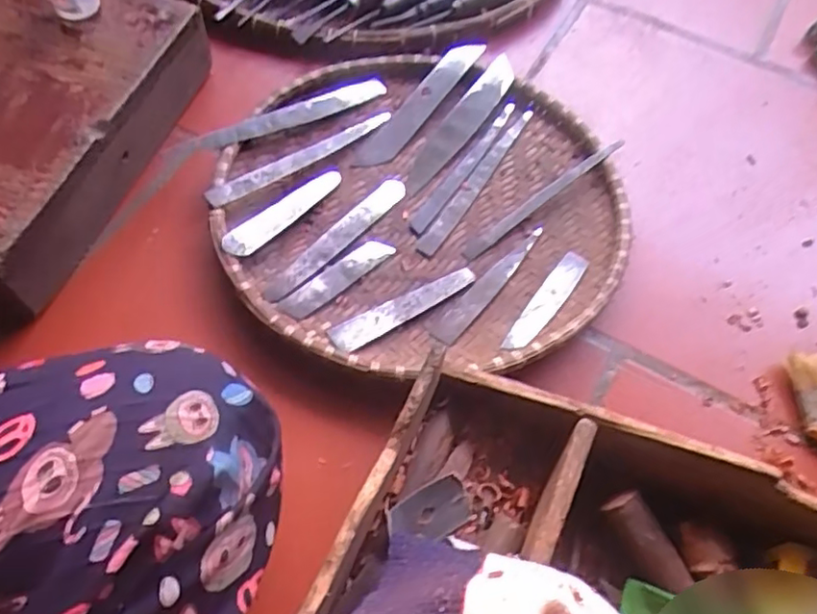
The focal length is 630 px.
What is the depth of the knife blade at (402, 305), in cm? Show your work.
Edge pixels: (333, 344), (474, 273)
Physical size ≈ 12.5 cm
Size in pixels = √((474 − 333)² + (344 − 273)²) = 158 px
Depth = focal length × physical size / size in pixels = 630 × 12.5 / 158 = 49.8 cm
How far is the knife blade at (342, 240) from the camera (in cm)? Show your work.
Edge pixels: (265, 299), (403, 182)
Physical size ≈ 15.1 cm
Size in pixels = √((403 − 265)² + (299 − 182)²) = 181 px
Depth = focal length × physical size / size in pixels = 630 × 15.1 / 181 = 52.6 cm
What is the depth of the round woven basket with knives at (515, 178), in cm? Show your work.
Edge pixels: (210, 215), (630, 215)
Physical size ≈ 35.5 cm
Size in pixels = 630 − 210 = 420 px
Depth = focal length × physical size / size in pixels = 630 × 35.5 / 420 = 53.2 cm
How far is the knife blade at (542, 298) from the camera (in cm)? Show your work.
Edge pixels: (581, 256), (511, 350)
Physical size ≈ 9.4 cm
Size in pixels = √((581 − 511)² + (350 − 256)²) = 117 px
Depth = focal length × physical size / size in pixels = 630 × 9.4 / 117 = 50.6 cm
